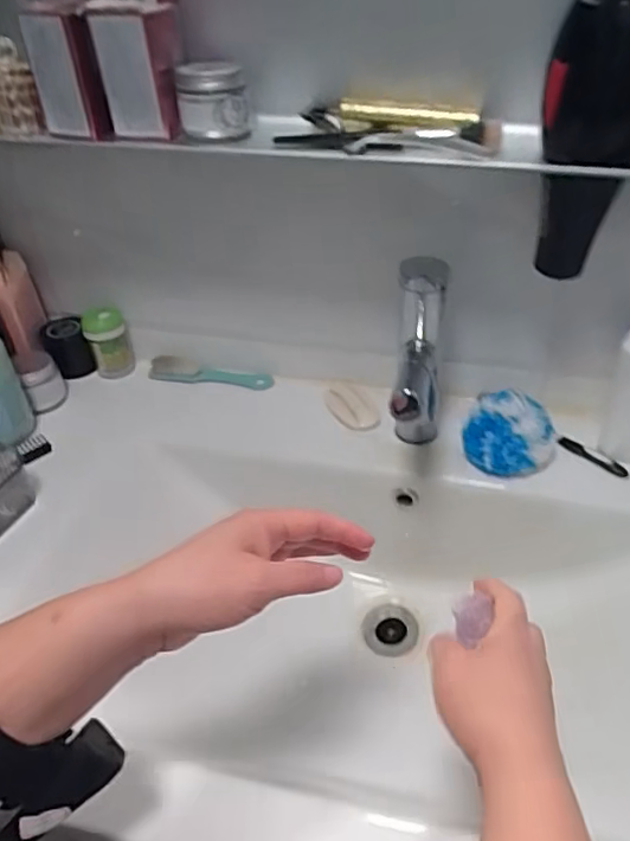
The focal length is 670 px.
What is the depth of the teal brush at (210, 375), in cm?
82.7
